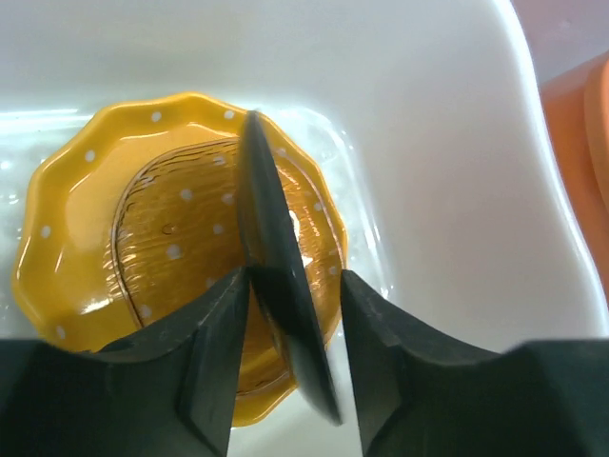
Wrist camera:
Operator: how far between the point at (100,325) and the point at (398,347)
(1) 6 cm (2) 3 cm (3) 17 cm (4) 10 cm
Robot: (3)
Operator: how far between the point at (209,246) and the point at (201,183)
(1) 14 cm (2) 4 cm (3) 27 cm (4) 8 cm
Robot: (2)
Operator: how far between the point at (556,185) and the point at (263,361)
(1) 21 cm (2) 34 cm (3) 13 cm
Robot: (1)
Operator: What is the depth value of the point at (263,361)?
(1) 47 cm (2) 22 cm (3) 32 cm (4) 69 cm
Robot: (2)
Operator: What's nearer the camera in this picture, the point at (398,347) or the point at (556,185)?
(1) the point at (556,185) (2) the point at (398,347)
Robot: (2)
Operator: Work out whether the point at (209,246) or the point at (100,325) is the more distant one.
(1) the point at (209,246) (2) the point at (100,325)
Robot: (1)
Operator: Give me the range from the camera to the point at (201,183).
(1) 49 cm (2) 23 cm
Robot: (2)
